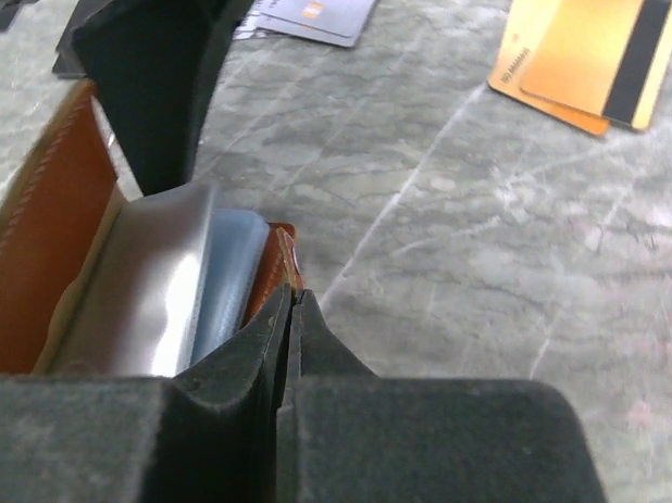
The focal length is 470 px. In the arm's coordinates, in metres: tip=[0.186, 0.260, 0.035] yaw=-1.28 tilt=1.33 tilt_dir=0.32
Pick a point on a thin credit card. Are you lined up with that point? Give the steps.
Thin credit card: pixel (596, 71)
Going straight down, the gripper lands at: (305, 326)
Offset right in the picture ≈ 0.134 m
Offset up in the picture ≈ 0.116 m
Picture right, in the arm's axes = (cos(yaw), sin(yaw)) = (cos(-1.28), sin(-1.28)) = (0.287, -0.958)
Picture up, in the arm's axes = (-sin(yaw), cos(yaw)) = (0.958, 0.287)
Move = offset right · picture right + offset up · picture up = 0.134 · (0.287, -0.958) + 0.116 · (0.958, 0.287) = (0.150, -0.095) m
Target = tip + move = (0.186, 0.260) + (0.150, -0.095) = (0.336, 0.165) m
Length of the move = √(0.150² + (-0.095)²) = 0.178 m
Lined up (within 0.02 m)? 0.178 ≥ 0.02, so no
